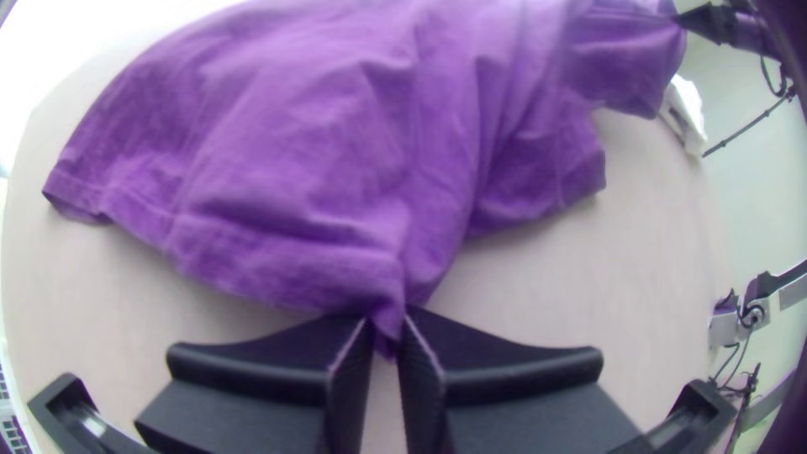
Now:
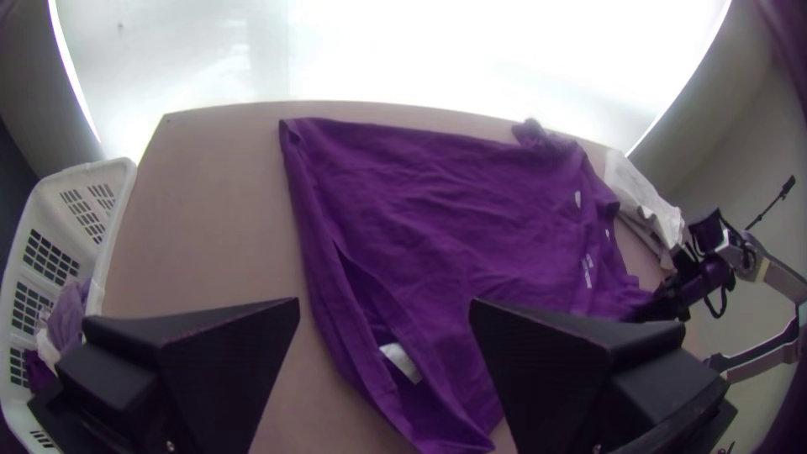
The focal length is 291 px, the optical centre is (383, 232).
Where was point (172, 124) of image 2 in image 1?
[32, 119]
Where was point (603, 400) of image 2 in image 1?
on the gripper
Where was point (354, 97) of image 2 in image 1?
out of view
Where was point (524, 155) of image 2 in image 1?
out of view
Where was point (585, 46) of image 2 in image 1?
out of view
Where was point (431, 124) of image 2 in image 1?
out of view
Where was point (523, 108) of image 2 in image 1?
out of view
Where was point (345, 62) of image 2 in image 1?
out of view
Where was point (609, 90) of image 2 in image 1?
out of view
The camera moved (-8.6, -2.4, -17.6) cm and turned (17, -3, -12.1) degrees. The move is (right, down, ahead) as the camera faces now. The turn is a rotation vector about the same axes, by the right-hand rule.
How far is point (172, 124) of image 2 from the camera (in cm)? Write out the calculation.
In image 1: (32, 119)
Lens distortion: too large to triangulate
Depth ≈ 39.7 cm
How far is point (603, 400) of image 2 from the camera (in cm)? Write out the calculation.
In image 1: it moves with the camera, so can't triangulate
Depth ≈ 3.9 cm
